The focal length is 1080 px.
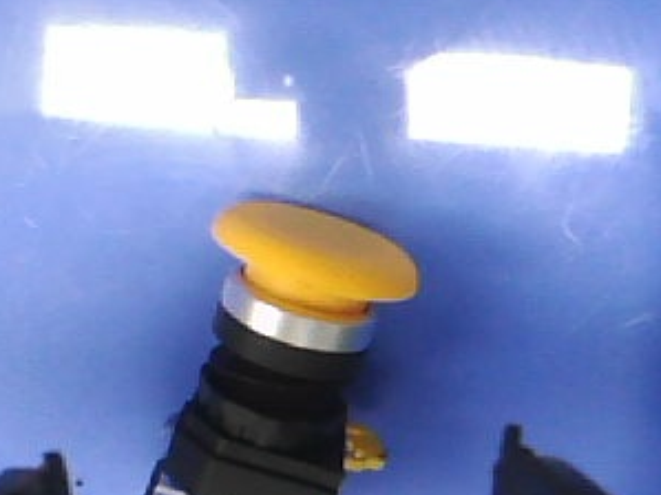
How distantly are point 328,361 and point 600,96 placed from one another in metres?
0.073

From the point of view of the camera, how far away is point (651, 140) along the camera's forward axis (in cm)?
20.7

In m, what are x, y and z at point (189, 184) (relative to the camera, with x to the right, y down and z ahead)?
(-0.027, -0.012, 0.209)

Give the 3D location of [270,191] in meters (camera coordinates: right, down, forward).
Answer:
(-0.012, -0.011, 0.210)

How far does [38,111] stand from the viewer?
0.678ft

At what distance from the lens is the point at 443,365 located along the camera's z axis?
0.216 metres

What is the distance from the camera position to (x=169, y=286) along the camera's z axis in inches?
8.40

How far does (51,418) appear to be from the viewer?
0.220 m

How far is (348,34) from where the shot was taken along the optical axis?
20.4cm

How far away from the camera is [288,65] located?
205 millimetres

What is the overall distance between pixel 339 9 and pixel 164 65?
0.034 meters

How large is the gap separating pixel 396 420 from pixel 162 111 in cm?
7.7

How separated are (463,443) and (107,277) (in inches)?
3.11

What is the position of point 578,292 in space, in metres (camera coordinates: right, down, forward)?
(0.048, 0.009, 0.214)

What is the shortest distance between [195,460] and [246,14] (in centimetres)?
8.3

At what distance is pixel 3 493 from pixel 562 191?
0.435ft

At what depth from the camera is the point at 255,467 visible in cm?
17.7

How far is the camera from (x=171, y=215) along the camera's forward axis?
21.1 centimetres
